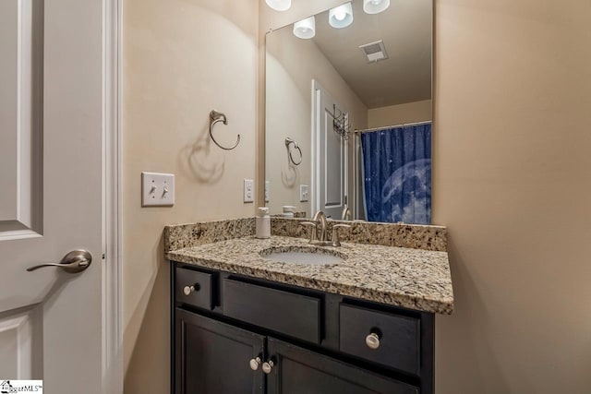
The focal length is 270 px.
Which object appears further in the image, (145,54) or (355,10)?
(355,10)

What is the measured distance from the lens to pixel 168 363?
1.02 metres

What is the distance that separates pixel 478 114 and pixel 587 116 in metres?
0.29

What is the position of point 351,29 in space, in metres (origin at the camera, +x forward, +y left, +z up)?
(1.27, -0.27, 0.81)

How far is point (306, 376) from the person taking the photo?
0.71 meters

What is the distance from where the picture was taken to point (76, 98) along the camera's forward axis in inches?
29.1

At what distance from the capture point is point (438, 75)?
1071mm

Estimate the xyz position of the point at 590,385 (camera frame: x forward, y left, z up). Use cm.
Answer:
(86, -96, -61)

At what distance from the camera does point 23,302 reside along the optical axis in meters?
0.66

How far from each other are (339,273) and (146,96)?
0.91 metres

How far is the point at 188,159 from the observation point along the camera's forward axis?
111 centimetres

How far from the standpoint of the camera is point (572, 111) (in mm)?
868

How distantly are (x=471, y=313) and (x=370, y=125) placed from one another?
87 centimetres

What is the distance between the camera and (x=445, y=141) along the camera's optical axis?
1061mm

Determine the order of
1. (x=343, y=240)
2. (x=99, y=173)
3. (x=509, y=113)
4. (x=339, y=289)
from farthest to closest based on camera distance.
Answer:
(x=343, y=240), (x=509, y=113), (x=99, y=173), (x=339, y=289)

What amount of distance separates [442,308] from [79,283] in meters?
0.94

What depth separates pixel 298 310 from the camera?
723mm

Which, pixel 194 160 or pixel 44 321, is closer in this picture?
pixel 44 321

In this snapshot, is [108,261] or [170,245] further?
[170,245]

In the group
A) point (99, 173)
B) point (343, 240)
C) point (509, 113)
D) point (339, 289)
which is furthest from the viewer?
point (343, 240)

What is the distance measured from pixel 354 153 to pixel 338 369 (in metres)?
0.91

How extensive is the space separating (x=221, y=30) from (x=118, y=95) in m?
0.64

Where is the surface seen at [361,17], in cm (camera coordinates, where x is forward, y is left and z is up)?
(123, -31, 83)
